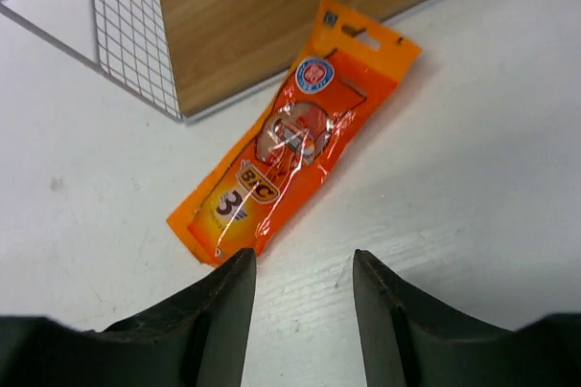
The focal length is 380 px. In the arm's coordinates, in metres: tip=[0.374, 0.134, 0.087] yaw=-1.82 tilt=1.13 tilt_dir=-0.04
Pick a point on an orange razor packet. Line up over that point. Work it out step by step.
Orange razor packet: at (341, 77)
Spot straight below the gripper: (353, 265)
Error right in the image ≈ 0.002 m
Error up in the image ≈ 0.111 m
Image right, in the arm's axes = (cos(yaw), sin(yaw)) = (cos(-1.82), sin(-1.82)) = (-0.247, -0.969)
Image up, in the arm's axes = (-sin(yaw), cos(yaw)) = (0.969, -0.247)
Move = error right * image right + error up * image up = 0.002 * (-0.247, -0.969) + 0.111 * (0.969, -0.247) = (0.107, -0.029) m
Target = tip + move = (0.374, 0.134) + (0.107, -0.029) = (0.481, 0.105) m
Distance to move = sqrt(0.107^2 + (-0.029)^2) = 0.111 m
Lined up before the move (within 0.02 m)? 0.111 >= 0.02, so no
